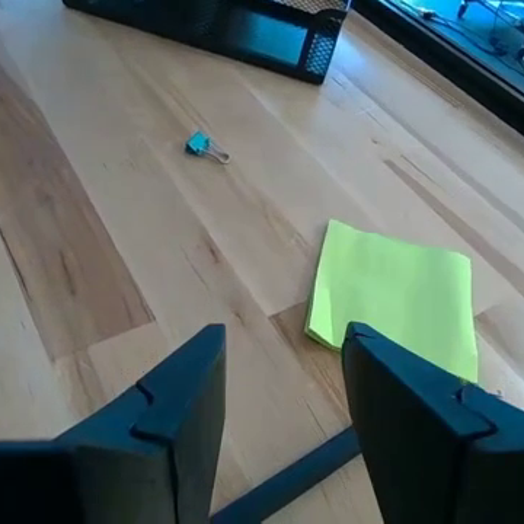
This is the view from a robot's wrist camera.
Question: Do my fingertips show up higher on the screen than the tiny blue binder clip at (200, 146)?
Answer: No.

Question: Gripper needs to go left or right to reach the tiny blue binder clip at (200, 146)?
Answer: Left.

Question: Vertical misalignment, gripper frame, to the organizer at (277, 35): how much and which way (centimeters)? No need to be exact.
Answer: 9cm up.

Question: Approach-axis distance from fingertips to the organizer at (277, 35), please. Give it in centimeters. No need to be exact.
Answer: 32cm.

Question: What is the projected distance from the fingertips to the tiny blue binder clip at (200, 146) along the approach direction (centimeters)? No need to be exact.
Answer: 18cm.

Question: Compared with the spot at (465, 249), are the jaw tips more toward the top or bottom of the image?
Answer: Bottom.

